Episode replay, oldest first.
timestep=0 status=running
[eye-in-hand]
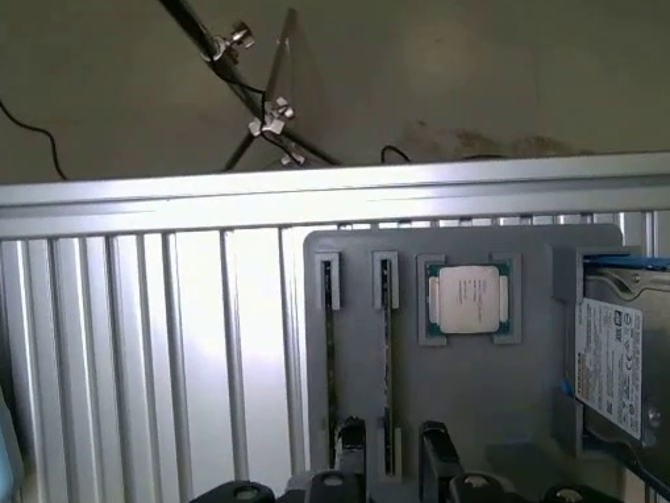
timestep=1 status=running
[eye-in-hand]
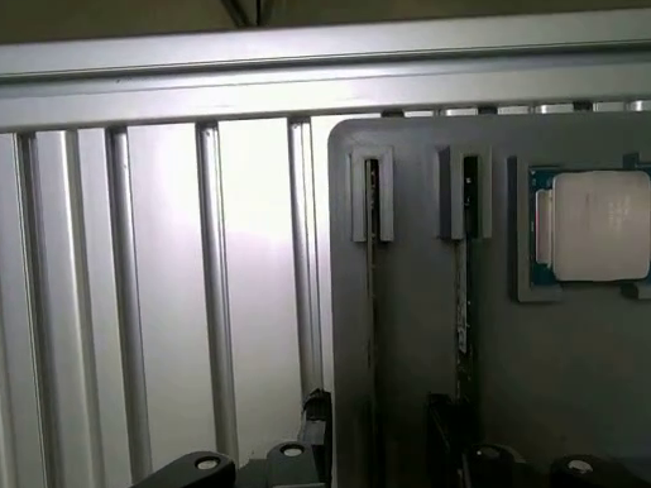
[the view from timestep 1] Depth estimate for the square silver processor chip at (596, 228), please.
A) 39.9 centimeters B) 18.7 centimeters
B
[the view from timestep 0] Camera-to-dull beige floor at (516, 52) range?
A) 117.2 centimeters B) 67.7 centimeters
A
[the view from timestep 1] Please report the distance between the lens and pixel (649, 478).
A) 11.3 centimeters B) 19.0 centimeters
B
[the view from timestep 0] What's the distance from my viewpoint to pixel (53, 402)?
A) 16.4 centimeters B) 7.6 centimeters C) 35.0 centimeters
C
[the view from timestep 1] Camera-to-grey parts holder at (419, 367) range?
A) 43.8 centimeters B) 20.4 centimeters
B
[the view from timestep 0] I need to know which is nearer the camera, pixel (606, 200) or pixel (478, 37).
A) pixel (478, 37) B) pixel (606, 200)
B
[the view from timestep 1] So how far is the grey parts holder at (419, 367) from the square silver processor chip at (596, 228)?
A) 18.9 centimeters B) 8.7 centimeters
B
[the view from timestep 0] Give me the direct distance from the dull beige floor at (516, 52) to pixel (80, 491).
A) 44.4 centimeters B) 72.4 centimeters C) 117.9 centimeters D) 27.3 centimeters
C
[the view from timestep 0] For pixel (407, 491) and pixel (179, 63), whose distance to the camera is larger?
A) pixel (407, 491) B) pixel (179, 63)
B
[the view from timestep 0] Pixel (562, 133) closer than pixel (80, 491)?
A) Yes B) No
B
